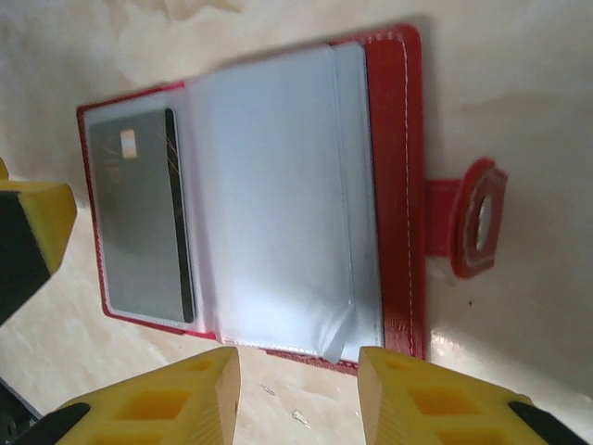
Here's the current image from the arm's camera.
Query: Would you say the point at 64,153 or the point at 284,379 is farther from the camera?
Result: The point at 64,153.
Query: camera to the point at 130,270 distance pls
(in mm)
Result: 169 mm.
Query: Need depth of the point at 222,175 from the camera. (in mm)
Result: 129 mm.
